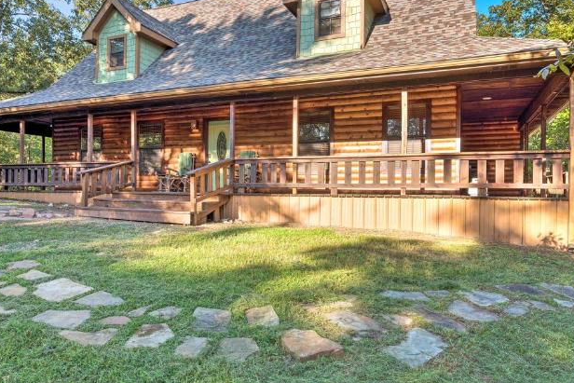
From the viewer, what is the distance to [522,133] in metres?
12.5

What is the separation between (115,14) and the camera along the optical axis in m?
12.5

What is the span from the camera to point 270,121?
10927 millimetres

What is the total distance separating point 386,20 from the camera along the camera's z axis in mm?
9831

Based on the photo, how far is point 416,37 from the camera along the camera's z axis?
8.73 m

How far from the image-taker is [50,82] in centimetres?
2055

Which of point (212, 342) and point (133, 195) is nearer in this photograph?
point (212, 342)

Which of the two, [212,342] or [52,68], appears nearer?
[212,342]

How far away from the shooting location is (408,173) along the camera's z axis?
305 inches

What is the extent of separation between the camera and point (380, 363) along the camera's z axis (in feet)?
8.46

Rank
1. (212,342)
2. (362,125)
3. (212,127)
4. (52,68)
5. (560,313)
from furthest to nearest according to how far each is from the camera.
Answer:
(52,68) > (212,127) > (362,125) > (560,313) > (212,342)

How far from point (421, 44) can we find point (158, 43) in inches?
346

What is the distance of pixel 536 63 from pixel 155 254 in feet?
23.0

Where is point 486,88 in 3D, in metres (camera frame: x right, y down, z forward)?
(4.61, -2.40, 8.44)

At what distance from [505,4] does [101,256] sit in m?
23.4

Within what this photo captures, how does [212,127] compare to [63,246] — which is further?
[212,127]

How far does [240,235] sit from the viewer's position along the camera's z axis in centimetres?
674

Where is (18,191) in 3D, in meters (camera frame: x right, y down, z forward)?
(-9.41, -0.07, 13.80)

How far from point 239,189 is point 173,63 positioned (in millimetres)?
5634

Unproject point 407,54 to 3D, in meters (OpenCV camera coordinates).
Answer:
(2.63, -3.00, 7.96)

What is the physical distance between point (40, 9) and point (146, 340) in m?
23.4

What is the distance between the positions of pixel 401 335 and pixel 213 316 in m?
1.52

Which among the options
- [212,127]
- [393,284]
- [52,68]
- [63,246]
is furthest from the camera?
[52,68]
